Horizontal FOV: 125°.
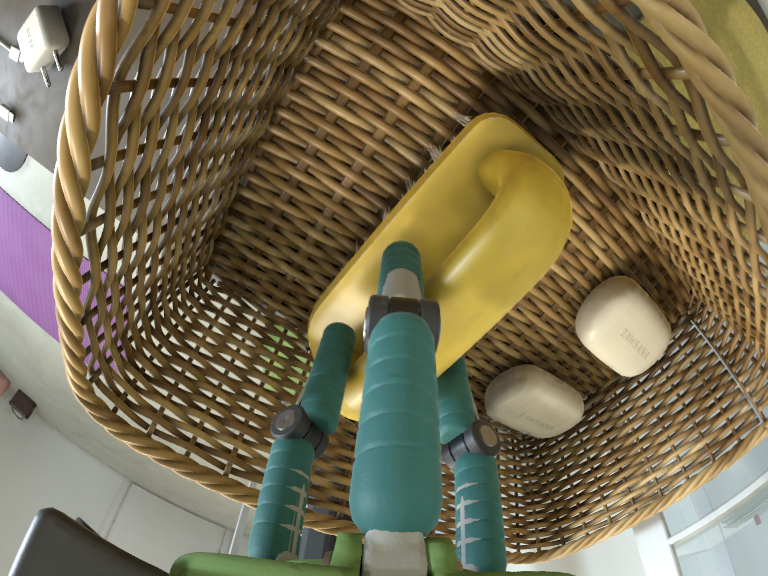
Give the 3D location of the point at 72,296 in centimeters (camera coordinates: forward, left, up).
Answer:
(8.3, 10.2, -0.3)

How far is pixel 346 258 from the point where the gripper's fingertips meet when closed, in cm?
8.8

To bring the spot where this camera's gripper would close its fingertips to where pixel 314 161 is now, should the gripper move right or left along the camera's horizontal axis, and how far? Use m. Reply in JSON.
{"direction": "left", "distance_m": 0.040}

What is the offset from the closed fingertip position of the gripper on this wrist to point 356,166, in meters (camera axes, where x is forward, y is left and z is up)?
(0.048, 0.018, 0.081)

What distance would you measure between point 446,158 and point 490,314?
0.202 feet

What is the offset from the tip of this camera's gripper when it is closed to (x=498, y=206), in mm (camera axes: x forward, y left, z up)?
(-38, -28, 39)

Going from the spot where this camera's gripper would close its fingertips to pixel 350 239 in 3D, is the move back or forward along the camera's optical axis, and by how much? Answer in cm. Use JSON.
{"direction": "forward", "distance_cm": 7.9}

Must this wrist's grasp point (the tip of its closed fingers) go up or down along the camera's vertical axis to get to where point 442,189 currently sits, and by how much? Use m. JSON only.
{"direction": "up", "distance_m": 0.055}

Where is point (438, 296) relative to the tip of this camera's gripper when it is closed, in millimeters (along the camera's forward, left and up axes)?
(-27, -12, 14)

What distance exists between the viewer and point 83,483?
1553mm

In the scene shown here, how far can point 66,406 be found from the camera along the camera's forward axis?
1.382 metres

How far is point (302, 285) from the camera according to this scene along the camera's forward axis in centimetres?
22.2

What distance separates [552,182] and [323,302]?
0.111 metres

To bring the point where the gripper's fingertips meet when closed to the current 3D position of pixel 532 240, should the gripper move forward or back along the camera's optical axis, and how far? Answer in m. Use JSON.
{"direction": "back", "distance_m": 0.041}

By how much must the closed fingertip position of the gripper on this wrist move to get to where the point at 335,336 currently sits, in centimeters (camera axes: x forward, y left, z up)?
(0.5, 2.3, -0.2)

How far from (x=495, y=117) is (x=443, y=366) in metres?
0.092

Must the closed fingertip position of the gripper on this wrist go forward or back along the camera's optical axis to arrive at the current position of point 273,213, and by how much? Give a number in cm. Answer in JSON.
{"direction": "forward", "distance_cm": 6.4}

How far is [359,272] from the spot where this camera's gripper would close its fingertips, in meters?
0.035

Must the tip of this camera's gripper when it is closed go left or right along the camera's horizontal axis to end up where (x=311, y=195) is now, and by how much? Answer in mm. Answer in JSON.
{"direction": "left", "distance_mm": 44}

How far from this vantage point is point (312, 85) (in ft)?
0.504
